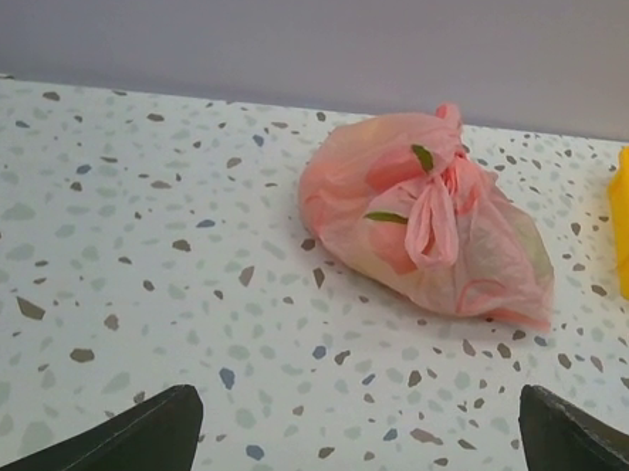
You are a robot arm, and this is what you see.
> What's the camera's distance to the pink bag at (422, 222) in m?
In this image, the depth of the pink bag at (422, 222) is roughly 0.504m.
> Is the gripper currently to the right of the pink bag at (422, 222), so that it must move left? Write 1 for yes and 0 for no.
0
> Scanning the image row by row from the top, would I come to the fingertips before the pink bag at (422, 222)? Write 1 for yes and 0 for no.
0.
